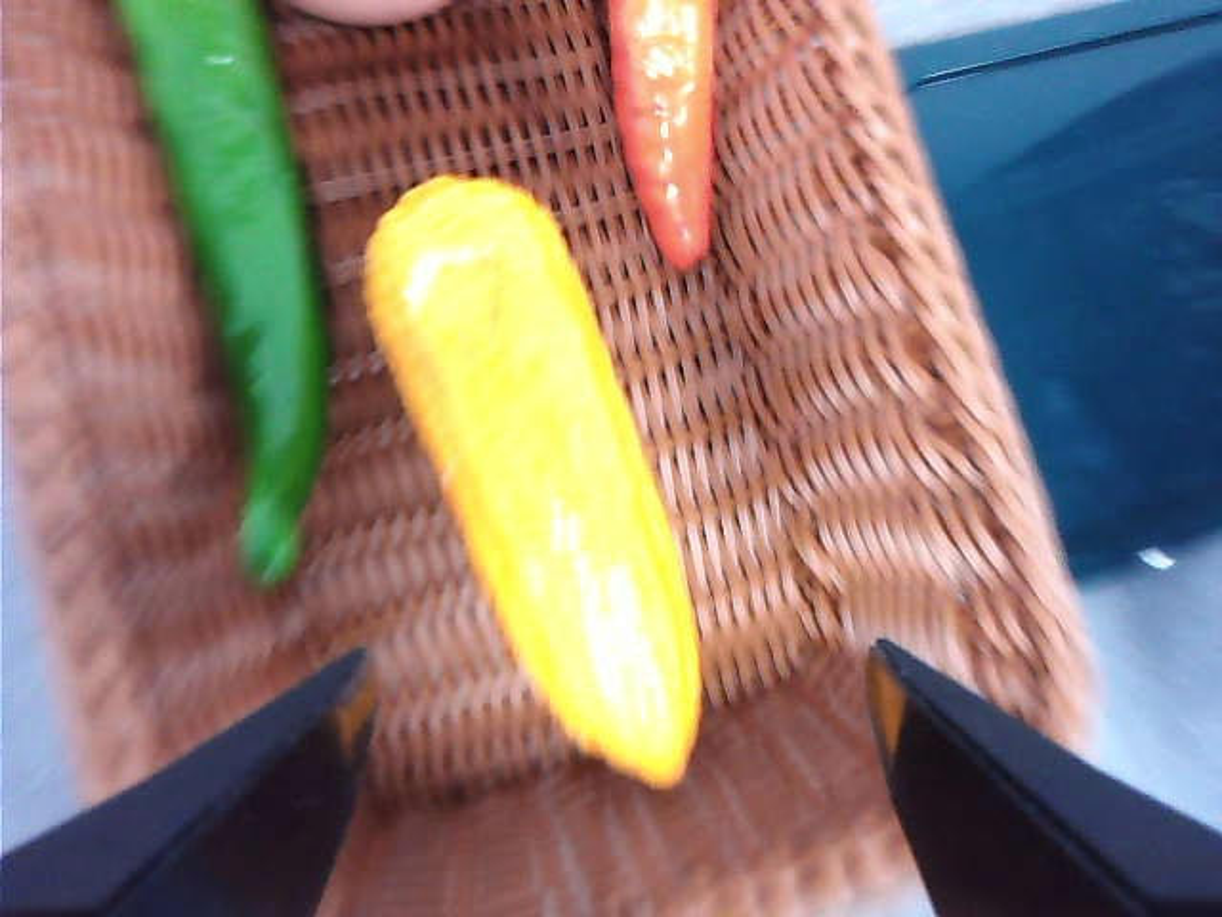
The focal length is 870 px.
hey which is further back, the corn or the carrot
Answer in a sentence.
The carrot is more distant.
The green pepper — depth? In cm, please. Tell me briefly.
20.6cm from the camera.
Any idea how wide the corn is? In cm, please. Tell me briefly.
Around 4.5cm, I'd say.
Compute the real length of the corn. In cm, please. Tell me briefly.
Estimated 14.5cm.
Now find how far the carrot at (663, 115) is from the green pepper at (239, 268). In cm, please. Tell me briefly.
About 11.2cm.
